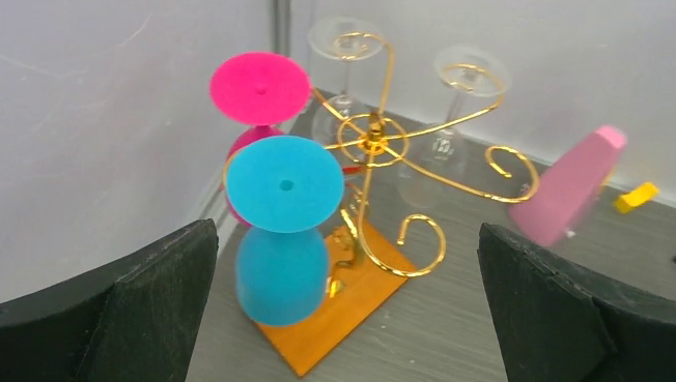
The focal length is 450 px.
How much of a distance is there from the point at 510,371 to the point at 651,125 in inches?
29.00

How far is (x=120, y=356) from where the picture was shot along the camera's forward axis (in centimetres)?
9.1

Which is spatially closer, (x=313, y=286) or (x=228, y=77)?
(x=228, y=77)

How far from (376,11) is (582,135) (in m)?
0.403

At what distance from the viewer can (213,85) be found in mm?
334

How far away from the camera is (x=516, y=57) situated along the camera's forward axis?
2.211ft

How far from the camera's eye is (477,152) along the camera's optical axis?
78.6 centimetres

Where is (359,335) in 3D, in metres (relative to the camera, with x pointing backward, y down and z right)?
(-0.583, 0.187, 0.028)

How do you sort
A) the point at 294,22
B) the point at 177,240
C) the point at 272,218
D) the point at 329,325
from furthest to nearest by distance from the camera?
the point at 294,22 > the point at 329,325 > the point at 272,218 > the point at 177,240

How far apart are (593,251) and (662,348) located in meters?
0.724

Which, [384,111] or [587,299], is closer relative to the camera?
[587,299]

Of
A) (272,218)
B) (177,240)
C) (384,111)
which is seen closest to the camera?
(177,240)

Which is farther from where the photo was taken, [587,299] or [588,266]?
[588,266]

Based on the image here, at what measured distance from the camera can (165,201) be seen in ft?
1.975

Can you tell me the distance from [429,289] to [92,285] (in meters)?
0.576

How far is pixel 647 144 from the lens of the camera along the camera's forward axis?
711 mm

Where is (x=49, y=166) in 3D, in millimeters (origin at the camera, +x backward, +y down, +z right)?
(-388, -22, -246)

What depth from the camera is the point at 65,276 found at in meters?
0.460

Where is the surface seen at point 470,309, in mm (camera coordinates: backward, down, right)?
(-617, 163, 183)

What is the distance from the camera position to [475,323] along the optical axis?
606mm

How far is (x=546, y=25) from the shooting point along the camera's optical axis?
620 mm

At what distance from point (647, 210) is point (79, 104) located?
84.1 centimetres

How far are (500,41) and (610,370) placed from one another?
67.4 centimetres
